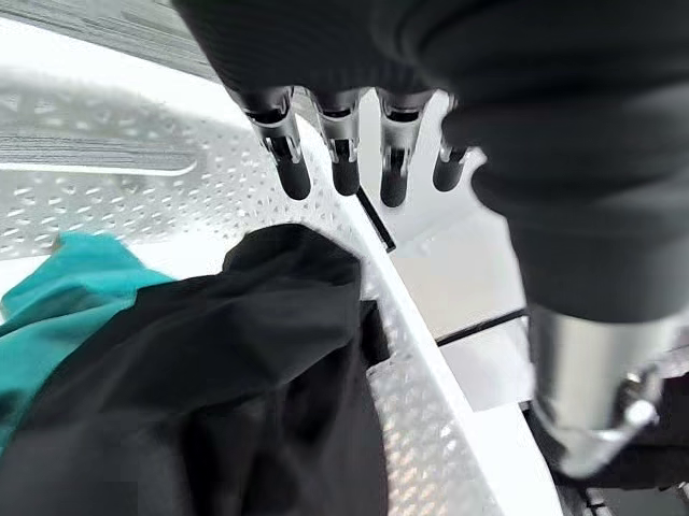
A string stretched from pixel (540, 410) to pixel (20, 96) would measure 25.1 cm.
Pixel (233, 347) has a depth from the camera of 14.4 cm.
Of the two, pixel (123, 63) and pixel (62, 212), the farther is pixel (62, 212).
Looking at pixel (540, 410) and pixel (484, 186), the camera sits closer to pixel (484, 186).
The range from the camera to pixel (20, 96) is 14.6 cm.
